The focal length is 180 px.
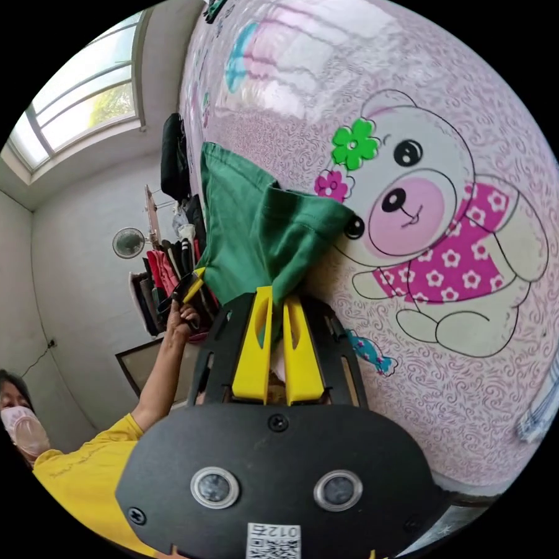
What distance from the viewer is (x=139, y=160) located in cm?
155.9

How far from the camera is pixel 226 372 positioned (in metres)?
0.063

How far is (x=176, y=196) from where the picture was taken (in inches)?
45.20

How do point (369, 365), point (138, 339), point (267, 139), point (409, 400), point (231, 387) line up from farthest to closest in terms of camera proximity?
point (138, 339), point (267, 139), point (369, 365), point (409, 400), point (231, 387)

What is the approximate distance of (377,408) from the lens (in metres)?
0.121

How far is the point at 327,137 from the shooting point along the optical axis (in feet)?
0.352

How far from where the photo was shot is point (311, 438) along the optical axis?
3.8cm

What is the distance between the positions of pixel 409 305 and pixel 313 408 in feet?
0.277

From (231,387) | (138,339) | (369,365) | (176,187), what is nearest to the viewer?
(231,387)

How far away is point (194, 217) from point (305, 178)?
776mm

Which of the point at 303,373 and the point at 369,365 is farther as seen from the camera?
the point at 369,365

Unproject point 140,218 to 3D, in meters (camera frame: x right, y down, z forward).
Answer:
(-1.717, -0.782, 1.683)

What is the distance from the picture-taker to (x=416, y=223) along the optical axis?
0.076 meters

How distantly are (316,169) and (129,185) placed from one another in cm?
266.4

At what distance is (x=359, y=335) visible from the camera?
131 millimetres

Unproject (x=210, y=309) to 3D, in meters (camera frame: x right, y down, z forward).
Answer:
(-0.316, 0.136, 0.753)

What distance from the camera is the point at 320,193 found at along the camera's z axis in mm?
134

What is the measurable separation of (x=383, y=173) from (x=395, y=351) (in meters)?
0.116

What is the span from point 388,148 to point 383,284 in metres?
0.085

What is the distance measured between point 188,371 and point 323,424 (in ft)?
8.869

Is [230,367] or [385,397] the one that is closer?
[230,367]

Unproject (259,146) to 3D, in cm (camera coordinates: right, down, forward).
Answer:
(-2.3, -17.0, 18.6)

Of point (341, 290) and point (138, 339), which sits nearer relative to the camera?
point (341, 290)
